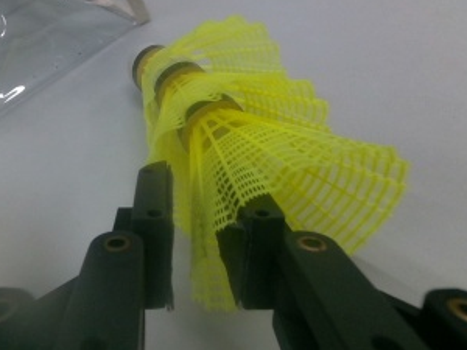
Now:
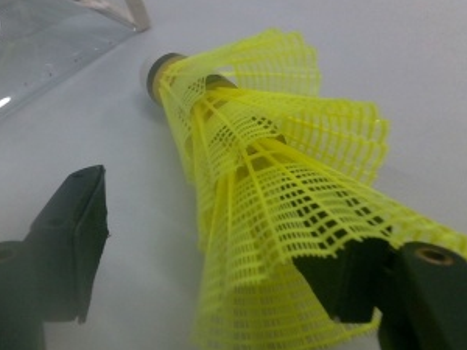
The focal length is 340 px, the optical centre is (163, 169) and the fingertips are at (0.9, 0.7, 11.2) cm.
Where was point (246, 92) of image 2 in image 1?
[210, 73]
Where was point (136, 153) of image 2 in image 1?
[124, 136]
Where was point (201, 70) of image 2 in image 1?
[173, 56]
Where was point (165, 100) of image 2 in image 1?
[144, 85]
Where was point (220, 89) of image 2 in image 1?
[190, 73]
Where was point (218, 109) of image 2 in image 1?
[182, 88]
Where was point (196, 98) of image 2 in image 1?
[167, 81]
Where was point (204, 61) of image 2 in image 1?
[175, 48]
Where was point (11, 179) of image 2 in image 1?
[18, 159]
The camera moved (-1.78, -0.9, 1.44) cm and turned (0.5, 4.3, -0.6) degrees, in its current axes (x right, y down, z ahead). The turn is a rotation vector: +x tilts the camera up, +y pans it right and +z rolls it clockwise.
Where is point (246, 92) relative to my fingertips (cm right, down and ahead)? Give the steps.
Match in image 1: (210, 73)
Lens distortion: small
Without the rotation = (210, 73) rotated by (-0.5, -4.3, 0.6) degrees = (185, 77)
Disparity in x = 185 - 246 = -61 px
Pixels from centre = 185 - 163 = 22 px
Depth = (focal length · move right - pixels from centre · move ahead) / disparity = (340 · (-1.78) - 22 · 1.44) / (-61) = (-605.2 - 31.68) / (-61) = -636.88 / (-61) = 10.4 cm
Right of the camera = (x - centre x) · depth / focal length = (246 - 163) · 10.4 / 340 = 2.5 cm
Down from the camera = (y - centre y) · depth / focal length = (92 - 169) · 10.4 / 340 = -2.4 cm
Offset = (right, down, depth) - fingertips = (2.5, -2.4, 10.4) - (0.9, 0.7, 11.2) = (1.6, -3.1, -0.8) cm
Between the fingers? no
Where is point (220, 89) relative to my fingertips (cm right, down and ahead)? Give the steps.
Match in image 1: (190, 73)
Lens distortion: small
Without the rotation = (190, 73) rotated by (-0.5, -4.3, 0.6) degrees = (165, 77)
Disparity in x = 165 - 220 = -55 px
Pixels from centre = 165 - 163 = 2 px
Depth = (focal length · move right - pixels from centre · move ahead) / disparity = (340 · (-1.78) - 2 · 1.44) / (-55) = (-605.2 - 2.88) / (-55) = -608.08 / (-55) = 11.1 cm
Right of the camera = (x - centre x) · depth / focal length = (220 - 163) · 11.1 / 340 = 1.9 cm
Down from the camera = (y - centre y) · depth / focal length = (89 - 169) · 11.1 / 340 = -2.6 cm
Offset = (right, down, depth) - fingertips = (1.9, -2.6, 11.1) - (0.9, 0.7, 11.2) = (1.0, -3.3, -0.1) cm
Between the fingers? no
